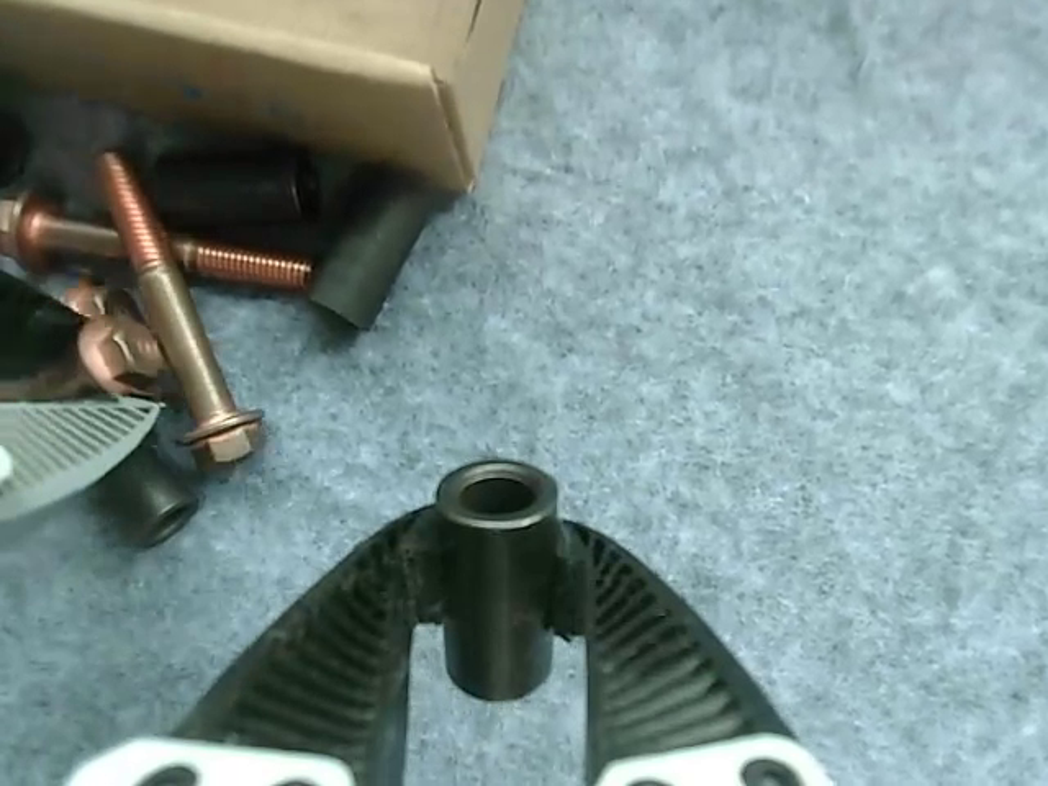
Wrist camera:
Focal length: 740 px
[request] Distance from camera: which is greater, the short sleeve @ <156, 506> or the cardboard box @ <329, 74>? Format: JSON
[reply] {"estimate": "short sleeve"}
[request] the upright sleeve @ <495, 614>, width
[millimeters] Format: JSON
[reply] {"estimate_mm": 19}
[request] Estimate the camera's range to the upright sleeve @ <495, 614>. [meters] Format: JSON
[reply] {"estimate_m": 0.114}
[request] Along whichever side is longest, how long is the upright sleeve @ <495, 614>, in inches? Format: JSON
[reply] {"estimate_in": 1.6}
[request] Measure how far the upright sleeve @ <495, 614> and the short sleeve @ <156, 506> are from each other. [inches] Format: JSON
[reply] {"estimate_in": 3.8}
